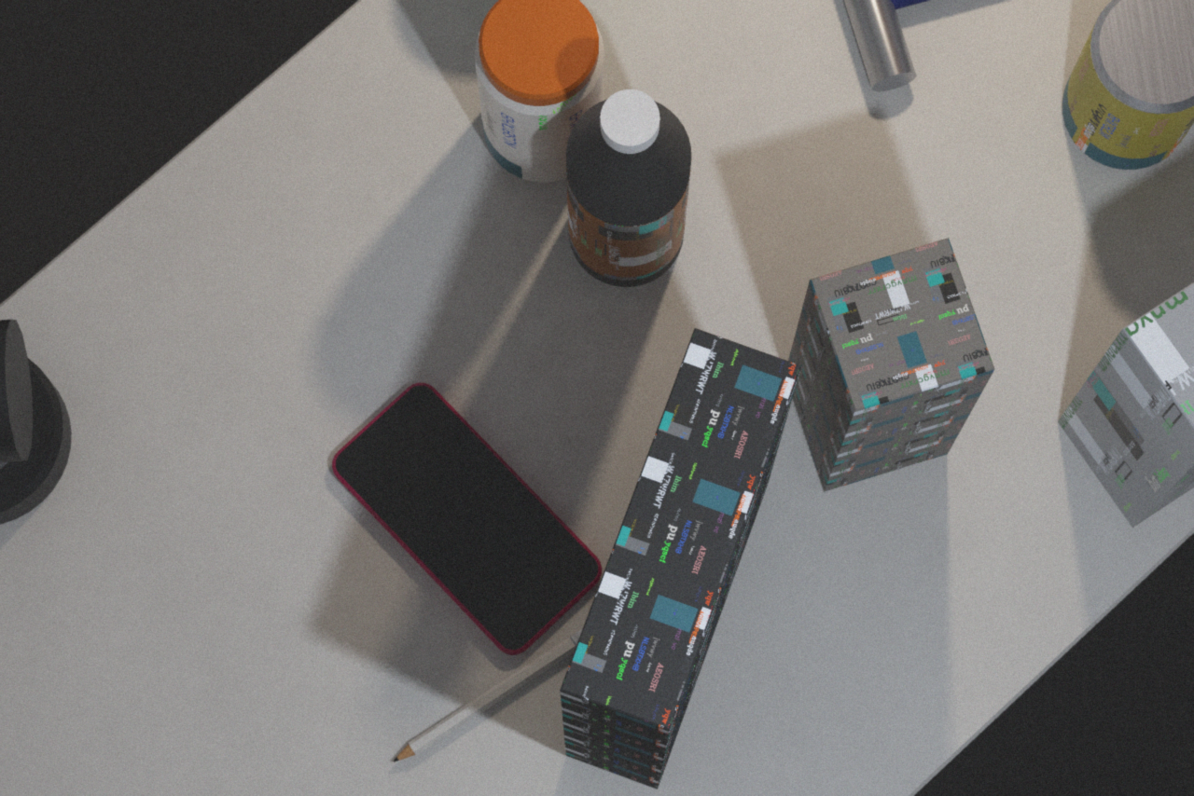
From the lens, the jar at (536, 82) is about 1.6m away.
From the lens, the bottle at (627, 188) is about 1.5m away.
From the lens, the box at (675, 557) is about 1.4m away.
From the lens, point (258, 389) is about 1.7m away.
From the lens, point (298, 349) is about 1.7m away.
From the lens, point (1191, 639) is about 2.5m away.
